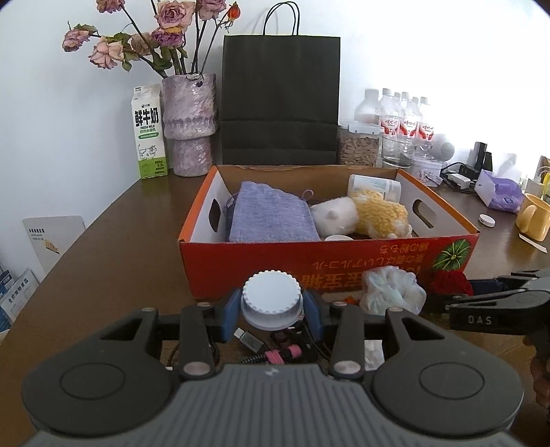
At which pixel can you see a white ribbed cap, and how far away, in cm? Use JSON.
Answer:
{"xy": [272, 299], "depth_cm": 14.4}

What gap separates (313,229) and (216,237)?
0.113m

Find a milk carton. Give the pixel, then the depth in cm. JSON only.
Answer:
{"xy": [150, 132], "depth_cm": 53.2}

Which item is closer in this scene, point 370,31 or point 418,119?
point 370,31

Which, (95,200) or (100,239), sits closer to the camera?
(100,239)

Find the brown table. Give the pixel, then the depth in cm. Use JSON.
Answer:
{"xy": [113, 248], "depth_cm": 32.8}

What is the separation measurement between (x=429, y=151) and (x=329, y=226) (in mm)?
517

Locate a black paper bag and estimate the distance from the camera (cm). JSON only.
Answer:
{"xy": [280, 100], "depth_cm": 49.8}

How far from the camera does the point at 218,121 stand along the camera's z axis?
0.549 meters

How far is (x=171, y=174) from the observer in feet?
1.979

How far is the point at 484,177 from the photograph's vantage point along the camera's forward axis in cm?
48.9

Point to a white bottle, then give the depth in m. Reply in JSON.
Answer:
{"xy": [375, 187], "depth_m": 0.363}

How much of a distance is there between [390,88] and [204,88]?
0.480 metres

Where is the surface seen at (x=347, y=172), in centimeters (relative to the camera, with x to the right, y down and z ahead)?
(12.8, -9.9, 41.9)

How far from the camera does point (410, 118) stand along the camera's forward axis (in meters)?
0.571

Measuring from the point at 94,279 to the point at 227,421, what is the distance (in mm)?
317

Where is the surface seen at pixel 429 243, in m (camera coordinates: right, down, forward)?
(0.160, 0.014, 0.225)

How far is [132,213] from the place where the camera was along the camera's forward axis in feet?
1.382

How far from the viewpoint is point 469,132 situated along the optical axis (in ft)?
1.985

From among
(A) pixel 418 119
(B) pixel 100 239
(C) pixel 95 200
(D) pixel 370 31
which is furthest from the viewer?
(C) pixel 95 200

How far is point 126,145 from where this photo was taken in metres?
0.634

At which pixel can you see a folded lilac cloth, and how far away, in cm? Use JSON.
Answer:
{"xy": [273, 217], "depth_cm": 30.5}

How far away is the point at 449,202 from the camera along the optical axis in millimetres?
479
